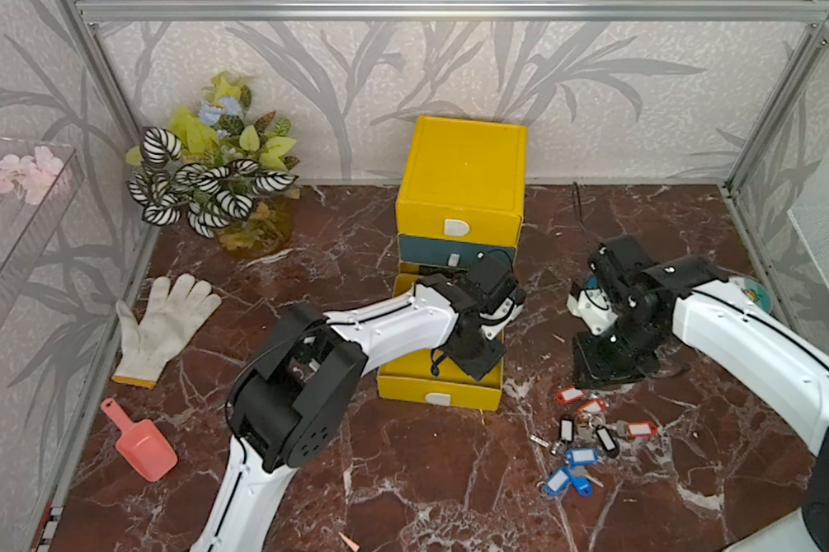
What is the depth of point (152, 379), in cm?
95.1
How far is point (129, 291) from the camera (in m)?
1.12
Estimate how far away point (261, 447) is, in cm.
57.4
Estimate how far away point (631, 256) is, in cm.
70.8
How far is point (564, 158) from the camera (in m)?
1.24
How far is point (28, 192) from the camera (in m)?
0.77
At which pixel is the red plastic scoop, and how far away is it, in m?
(141, 442), 0.889 m
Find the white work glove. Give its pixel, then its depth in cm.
(176, 309), 103.8 cm
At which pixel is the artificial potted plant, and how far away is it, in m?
(223, 169), 0.880 m
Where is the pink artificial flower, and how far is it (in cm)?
(33, 175), 78.3 cm
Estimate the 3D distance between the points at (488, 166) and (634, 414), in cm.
44.1
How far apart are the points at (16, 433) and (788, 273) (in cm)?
129.2
